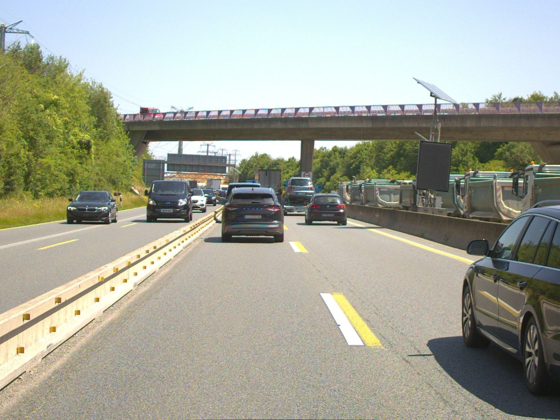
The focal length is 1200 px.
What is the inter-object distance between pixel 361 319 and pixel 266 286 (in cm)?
475

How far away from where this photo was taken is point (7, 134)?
59.2 metres

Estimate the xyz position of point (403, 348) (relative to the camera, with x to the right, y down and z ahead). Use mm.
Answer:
(1209, 1340, 11720)

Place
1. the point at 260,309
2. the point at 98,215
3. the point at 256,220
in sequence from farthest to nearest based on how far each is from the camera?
the point at 98,215 → the point at 256,220 → the point at 260,309

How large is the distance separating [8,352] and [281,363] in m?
2.54

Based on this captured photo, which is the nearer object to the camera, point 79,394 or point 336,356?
point 79,394

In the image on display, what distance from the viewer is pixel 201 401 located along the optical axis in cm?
861

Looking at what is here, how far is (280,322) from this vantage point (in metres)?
14.0

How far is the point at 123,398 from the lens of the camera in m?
8.67

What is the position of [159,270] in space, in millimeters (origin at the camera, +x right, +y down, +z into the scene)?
(-2046, 1012, 20330)

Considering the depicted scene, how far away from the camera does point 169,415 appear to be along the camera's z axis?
26.4ft

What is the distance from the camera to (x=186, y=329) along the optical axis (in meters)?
12.9

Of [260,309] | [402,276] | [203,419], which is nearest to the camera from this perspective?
[203,419]

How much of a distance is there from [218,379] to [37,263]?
568 inches

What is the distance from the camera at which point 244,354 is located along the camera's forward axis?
1105cm

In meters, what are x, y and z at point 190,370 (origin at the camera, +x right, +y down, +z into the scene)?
(-0.74, 1.33, 10.02)

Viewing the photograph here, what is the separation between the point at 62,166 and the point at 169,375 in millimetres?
63534

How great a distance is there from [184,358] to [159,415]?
2649 mm

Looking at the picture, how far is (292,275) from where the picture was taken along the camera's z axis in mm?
21016

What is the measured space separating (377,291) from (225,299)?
2.88 metres

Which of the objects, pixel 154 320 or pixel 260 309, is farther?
pixel 260 309

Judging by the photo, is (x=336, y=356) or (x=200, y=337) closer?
(x=336, y=356)

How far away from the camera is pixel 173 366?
10.3 m
